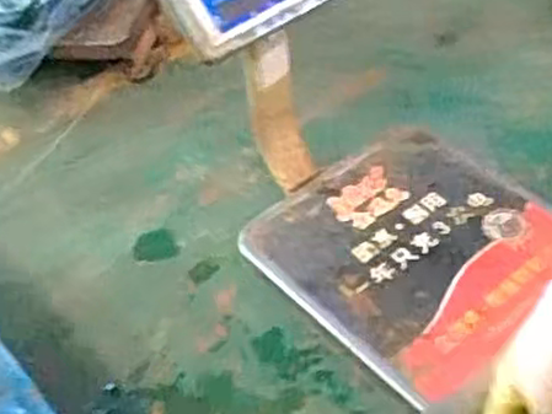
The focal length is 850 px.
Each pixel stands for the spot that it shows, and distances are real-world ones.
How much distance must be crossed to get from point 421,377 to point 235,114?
1.913ft

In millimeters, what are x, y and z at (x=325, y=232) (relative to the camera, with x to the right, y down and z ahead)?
(57, 30, 977)

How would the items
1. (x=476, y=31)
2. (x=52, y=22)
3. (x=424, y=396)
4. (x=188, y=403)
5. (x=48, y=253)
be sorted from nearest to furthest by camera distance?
1. (x=424, y=396)
2. (x=188, y=403)
3. (x=48, y=253)
4. (x=52, y=22)
5. (x=476, y=31)

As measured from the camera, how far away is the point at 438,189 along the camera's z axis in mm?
1022

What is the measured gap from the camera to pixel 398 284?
0.92m

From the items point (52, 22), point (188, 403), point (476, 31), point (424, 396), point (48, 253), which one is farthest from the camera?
point (476, 31)

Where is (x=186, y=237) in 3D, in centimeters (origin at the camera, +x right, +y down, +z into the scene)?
(-11.9, 4.1, 113.5)

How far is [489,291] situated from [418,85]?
487 mm

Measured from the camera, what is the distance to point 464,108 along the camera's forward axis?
126.0 cm

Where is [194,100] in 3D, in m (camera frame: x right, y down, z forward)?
(-0.124, -0.165, 1.314)

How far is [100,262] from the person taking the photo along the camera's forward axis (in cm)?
112.5

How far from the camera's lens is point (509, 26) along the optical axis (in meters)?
1.45

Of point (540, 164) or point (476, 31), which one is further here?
point (476, 31)

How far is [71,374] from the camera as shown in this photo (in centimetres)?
97.5

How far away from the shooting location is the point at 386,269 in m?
0.93

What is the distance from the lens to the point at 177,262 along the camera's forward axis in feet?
3.65

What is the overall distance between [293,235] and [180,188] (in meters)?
0.27

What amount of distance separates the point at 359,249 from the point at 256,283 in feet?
0.53

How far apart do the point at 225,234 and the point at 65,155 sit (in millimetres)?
268

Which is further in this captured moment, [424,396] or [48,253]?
[48,253]

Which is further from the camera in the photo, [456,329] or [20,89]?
[20,89]

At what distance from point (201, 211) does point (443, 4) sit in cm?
65.4

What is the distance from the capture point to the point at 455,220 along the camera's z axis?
3.195 feet
